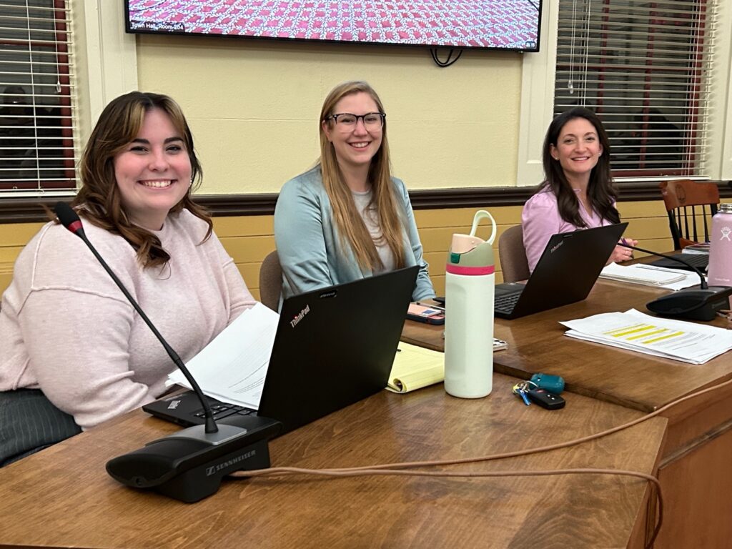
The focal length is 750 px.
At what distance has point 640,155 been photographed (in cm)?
412

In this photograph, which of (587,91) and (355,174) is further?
(587,91)

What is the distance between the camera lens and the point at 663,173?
416 centimetres

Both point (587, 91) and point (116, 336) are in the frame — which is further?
point (587, 91)

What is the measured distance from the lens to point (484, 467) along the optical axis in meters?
1.00

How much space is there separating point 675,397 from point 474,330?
0.36 m

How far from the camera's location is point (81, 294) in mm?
1341

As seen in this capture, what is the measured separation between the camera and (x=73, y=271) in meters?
1.35

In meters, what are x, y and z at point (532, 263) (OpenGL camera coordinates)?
(0.57, 0.04, -2.56)

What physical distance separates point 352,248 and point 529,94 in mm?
1655

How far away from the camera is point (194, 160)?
179 cm

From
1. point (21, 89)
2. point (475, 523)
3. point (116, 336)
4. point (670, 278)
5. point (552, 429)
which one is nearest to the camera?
point (475, 523)

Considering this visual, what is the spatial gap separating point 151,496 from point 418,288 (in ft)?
5.39

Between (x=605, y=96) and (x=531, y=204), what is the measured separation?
1595 mm

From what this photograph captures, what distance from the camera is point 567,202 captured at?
272 centimetres

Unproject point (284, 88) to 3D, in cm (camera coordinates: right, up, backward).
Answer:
(-33, 76, -306)

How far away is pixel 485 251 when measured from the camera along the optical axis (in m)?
1.19

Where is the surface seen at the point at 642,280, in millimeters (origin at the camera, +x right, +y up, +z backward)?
(808, -18, -2197)

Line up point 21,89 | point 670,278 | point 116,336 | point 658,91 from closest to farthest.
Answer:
point 116,336
point 670,278
point 21,89
point 658,91

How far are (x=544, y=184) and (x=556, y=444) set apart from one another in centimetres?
193

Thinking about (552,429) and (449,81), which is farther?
(449,81)

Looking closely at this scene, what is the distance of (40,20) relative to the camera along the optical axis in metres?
2.71

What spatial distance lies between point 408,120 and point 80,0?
140 centimetres
